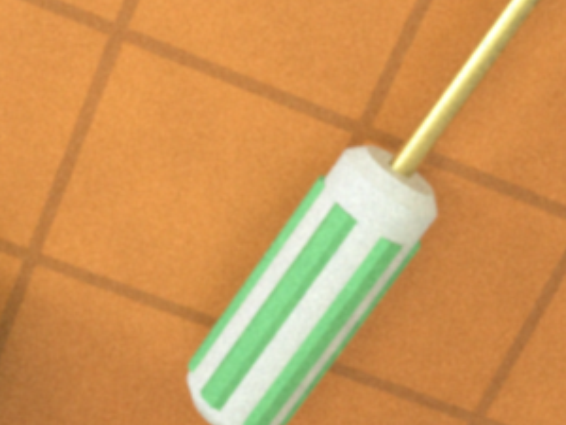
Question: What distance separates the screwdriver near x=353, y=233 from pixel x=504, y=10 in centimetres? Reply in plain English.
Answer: Between the screwdriver near x=353, y=233 and pixel x=504, y=10, the distance is 4.9 cm.

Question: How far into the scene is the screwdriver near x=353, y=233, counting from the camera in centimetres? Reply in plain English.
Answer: The screwdriver near x=353, y=233 sits 21.5 cm from the camera.

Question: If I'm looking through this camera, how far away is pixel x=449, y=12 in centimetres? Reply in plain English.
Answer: In camera coordinates, pixel x=449, y=12 has a depth of 22.1 cm.

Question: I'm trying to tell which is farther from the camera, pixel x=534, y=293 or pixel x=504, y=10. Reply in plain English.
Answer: Of pixel x=534, y=293 and pixel x=504, y=10, the more remote from the camera is pixel x=534, y=293.

